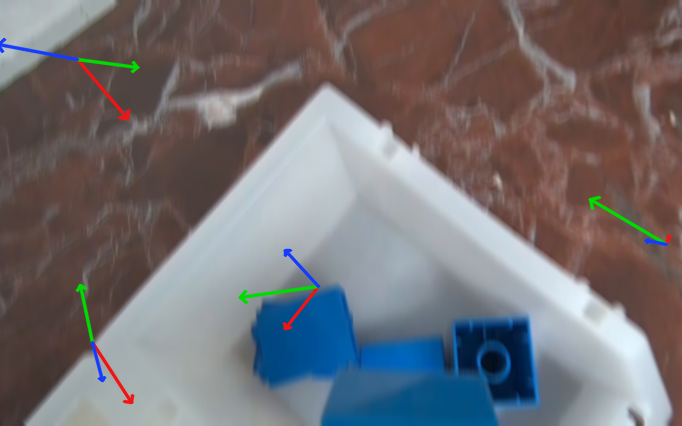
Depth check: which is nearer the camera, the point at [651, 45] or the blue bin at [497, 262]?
The blue bin at [497, 262]
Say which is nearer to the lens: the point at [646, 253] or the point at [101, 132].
The point at [646, 253]
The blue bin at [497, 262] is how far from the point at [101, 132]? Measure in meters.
0.244 meters
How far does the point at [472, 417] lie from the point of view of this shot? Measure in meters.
0.073 meters
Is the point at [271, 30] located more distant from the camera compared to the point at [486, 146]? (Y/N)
Y
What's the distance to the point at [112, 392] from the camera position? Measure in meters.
0.156 meters
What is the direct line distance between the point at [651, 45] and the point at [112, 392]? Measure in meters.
0.303 meters
